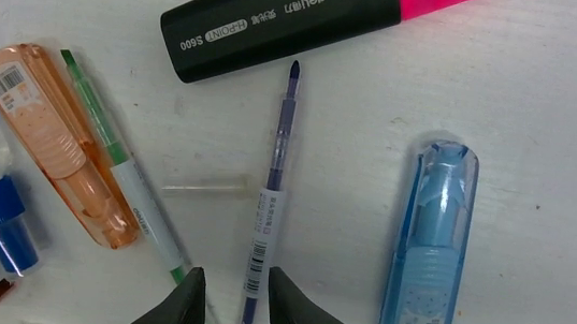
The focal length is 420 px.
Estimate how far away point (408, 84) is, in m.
0.143
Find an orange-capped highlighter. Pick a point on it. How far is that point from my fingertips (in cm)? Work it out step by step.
Where the fingertips would meet: at (237, 268), depth ~ 14.9 cm
Orange-capped highlighter: at (22, 82), depth ~ 14.8 cm
Forward = object depth - fingertip depth = 14.8 - 14.9 = -0.1 cm
Right of the fingertips ~ -7.6 cm
Down from the fingertips ~ -6.6 cm
Distance = sqrt(forward**2 + right**2 + down**2) = sqrt((-0.1)**2 + (-7.6)**2 + (-6.6)**2) = 10.1 cm
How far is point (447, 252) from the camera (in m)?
0.151
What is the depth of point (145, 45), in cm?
15.1
